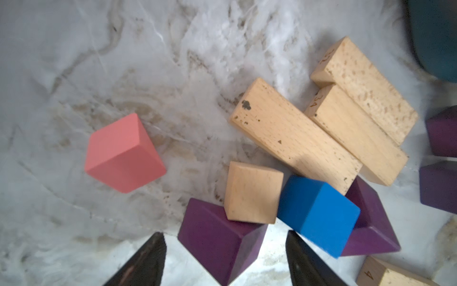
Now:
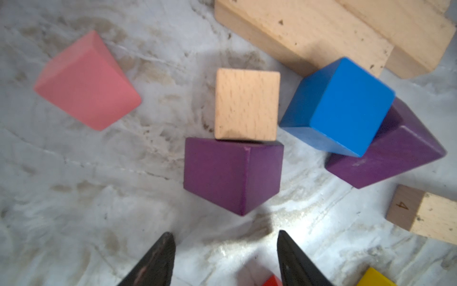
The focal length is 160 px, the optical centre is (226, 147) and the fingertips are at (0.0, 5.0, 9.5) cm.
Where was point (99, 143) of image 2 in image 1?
[124, 203]
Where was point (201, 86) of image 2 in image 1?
[218, 164]
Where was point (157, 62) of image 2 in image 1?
[184, 142]
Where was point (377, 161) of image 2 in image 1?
[351, 243]
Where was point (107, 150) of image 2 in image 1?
[130, 210]
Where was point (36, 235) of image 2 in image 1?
[51, 280]
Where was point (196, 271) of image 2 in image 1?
out of view
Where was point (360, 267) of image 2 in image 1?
out of view
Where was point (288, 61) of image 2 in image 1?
[284, 163]
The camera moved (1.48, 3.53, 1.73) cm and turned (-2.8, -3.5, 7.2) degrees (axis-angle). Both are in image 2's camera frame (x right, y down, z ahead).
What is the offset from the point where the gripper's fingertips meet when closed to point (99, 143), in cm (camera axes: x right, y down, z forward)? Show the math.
Same point in image 1: (124, 203)
Lens distortion: small, but non-square pixels can throw off triangulation
Depth ≈ 8.2 cm
Right of the camera = (x - centre x) * depth / focal length = (99 - 226) * 8.2 / 160 = -6.5 cm
Down from the camera = (y - centre y) * depth / focal length = (143 - 147) * 8.2 / 160 = -0.2 cm
Offset = (right, down, depth) - fingertips = (-6.5, -0.2, 8.2) - (0.0, 5.0, 9.5) = (-6.5, -5.2, -1.3) cm
If I closed now, would that point be between the fingertips? no
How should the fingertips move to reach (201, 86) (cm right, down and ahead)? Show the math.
Same point in image 1: (218, 164)
Lens distortion: small, but non-square pixels can throw off triangulation
Depth ≈ 8.4 cm
Right of the camera ≈ -1.3 cm
Down from the camera ≈ -3.0 cm
Offset = (right, down, depth) - fingertips = (-1.3, -3.0, 8.4) - (0.0, 5.0, 9.5) = (-1.3, -8.0, -1.1) cm
If I closed now, would that point be between the fingertips? no
